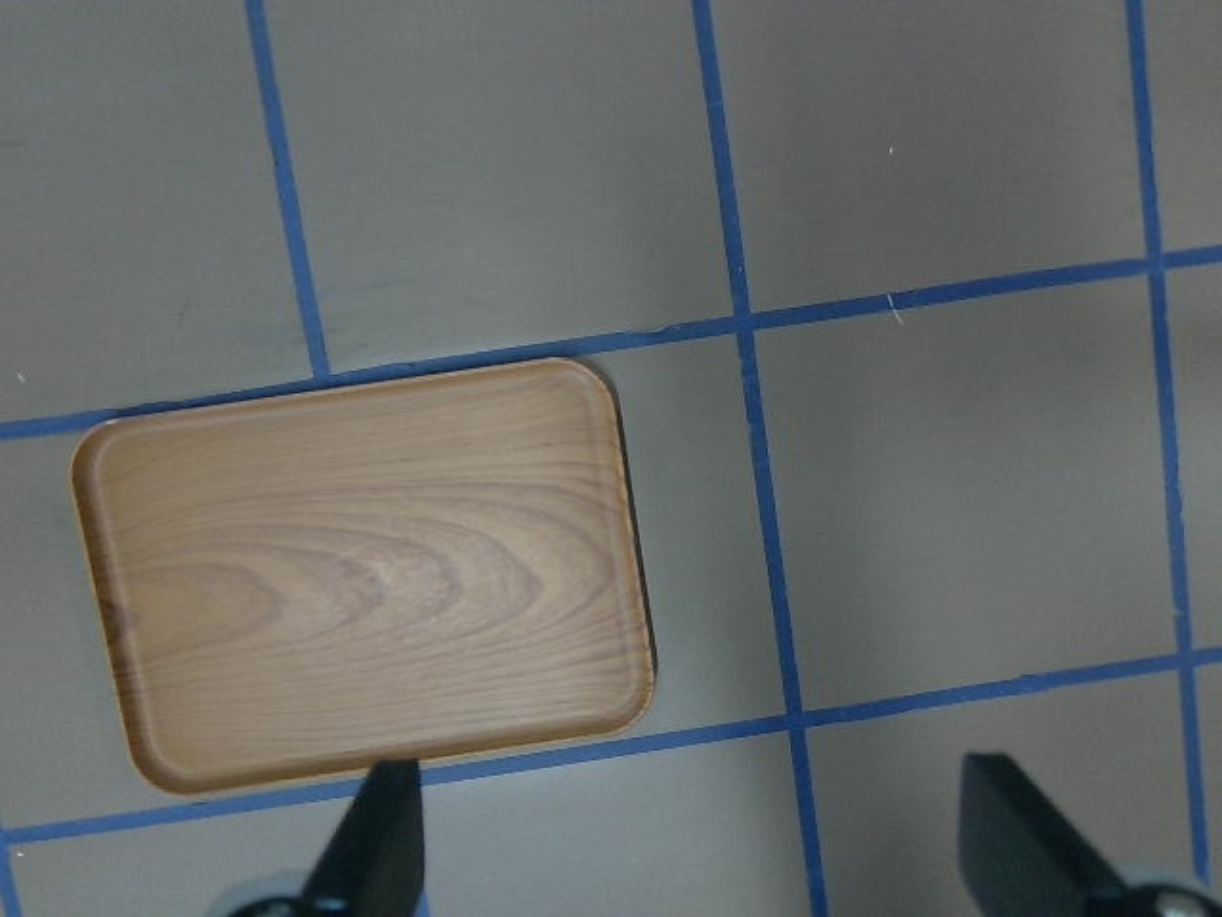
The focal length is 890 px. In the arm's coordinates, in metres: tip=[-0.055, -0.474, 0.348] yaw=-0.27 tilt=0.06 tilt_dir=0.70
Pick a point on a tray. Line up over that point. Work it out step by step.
Tray: at (350, 577)
Going straight down, the gripper lands at: (620, 523)
Offset right in the image ≈ -0.159 m
Offset up in the image ≈ -0.028 m
Image right, in the arm's axes = (cos(yaw), sin(yaw)) = (cos(-0.27), sin(-0.27)) = (0.964, -0.267)
Image up, in the arm's axes = (-sin(yaw), cos(yaw)) = (0.267, 0.964)
Move = offset right × image right + offset up × image up = -0.159 × (0.964, -0.267) + (-0.028) × (0.267, 0.964) = (-0.161, 0.015) m
Goal = tip + move = (-0.055, -0.474) + (-0.161, 0.015) = (-0.216, -0.459) m
Length of the move = √((-0.161)² + 0.015²) = 0.162 m
Lined up before moving (within 0.02 m)? 0.162 ≥ 0.02, so no
